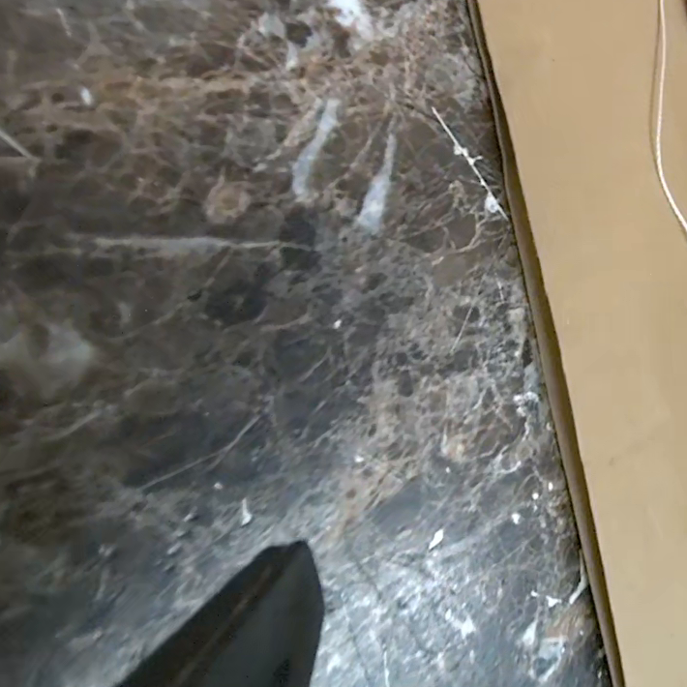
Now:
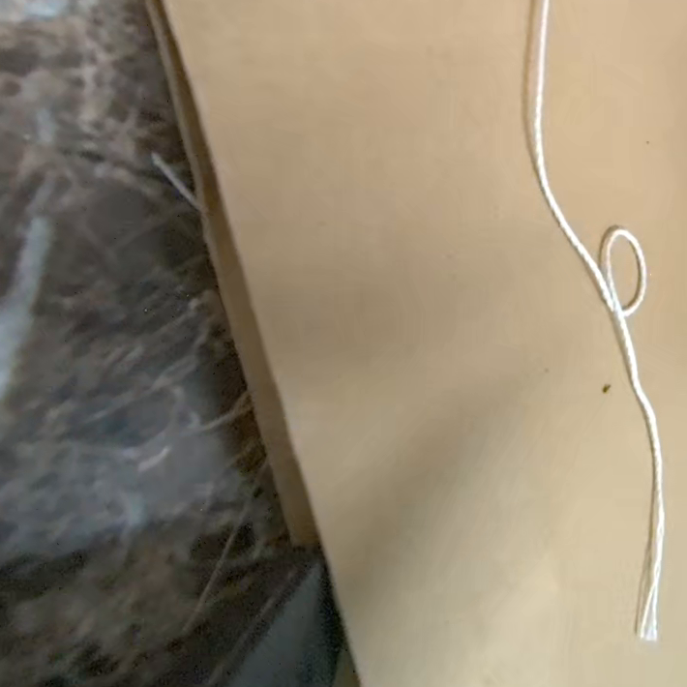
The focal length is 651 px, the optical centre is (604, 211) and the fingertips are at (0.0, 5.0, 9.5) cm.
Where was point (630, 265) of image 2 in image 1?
out of view
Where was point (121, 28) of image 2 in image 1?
[418, 43]
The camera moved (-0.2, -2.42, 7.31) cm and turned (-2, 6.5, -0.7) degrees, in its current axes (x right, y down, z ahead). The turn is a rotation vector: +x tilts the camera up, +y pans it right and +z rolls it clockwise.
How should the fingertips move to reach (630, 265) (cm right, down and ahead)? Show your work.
Match in image 1: out of view, so can't triangulate
Depth by eye: about 16.9 cm
Right of the camera = (x - centre x) * depth / focal length = (630 - 604) * 16.9 / 651 = 0.7 cm
Down from the camera = (y - centre y) * depth / focal length = (265 - 211) * 16.9 / 651 = 1.4 cm
From the fingertips = (right, down, depth) - fingertips = (0.7, 1.4, 16.9) - (0.0, 5.0, 9.5) = (0.7, -3.6, 7.4) cm
Between the fingers? no
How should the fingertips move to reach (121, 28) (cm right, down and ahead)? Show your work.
Match in image 1: (418, 43)
Lens distortion: small
Corrected for the turn = (418, 43) rotated by (2, -6.5, 0.7) degrees = (335, 8)
Shift in x = 335 - 121 = 214 px
Pixels from centre = 335 - 604 = -269 px
Depth = (focal length * move right - pixels from centre * move ahead) / shift = (651 * (-0.2) - (-269) * 7.31) / 214 = (-130.2 - (-1966.39)) / 214 = 1836.19 / 214 = 8.6 cm
Right of the camera = (x - centre x) * depth / focal length = (121 - 604) * 8.6 / 651 = -6.4 cm
Down from the camera = (y - centre y) * depth / focal length = (28 - 211) * 8.6 / 651 = -2.4 cm
From the fingertips = (right, down, depth) - fingertips = (-6.4, -2.4, 8.6) - (0.0, 5.0, 9.5) = (-6.4, -7.4, -0.9) cm
Between the fingers? no
